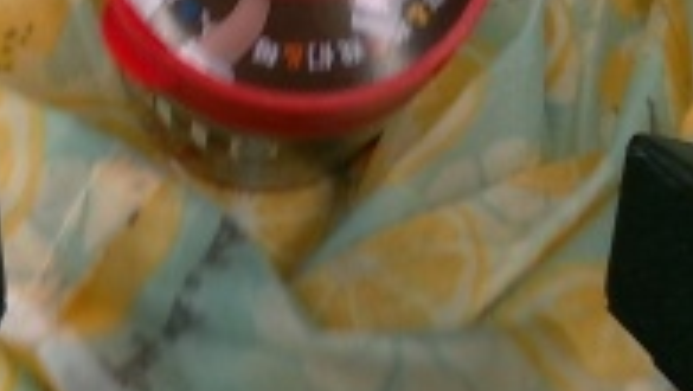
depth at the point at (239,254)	12 centimetres
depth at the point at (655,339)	10 centimetres
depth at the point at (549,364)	12 centimetres
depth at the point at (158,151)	15 centimetres
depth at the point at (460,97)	15 centimetres
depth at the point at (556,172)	16 centimetres
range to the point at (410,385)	12 centimetres
